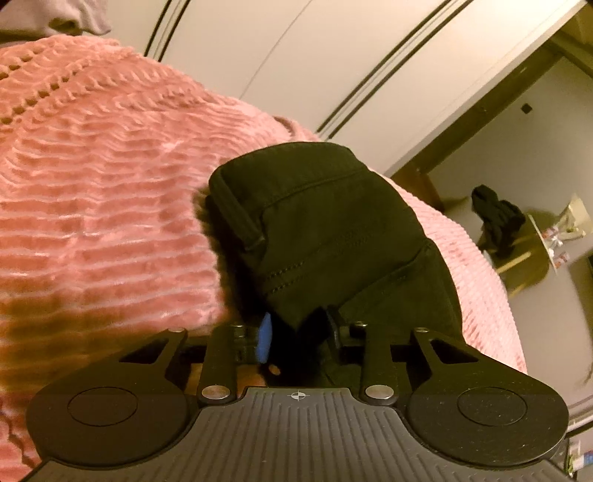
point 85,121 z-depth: 16 centimeters.
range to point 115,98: 19 centimeters.
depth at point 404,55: 86 centimeters.
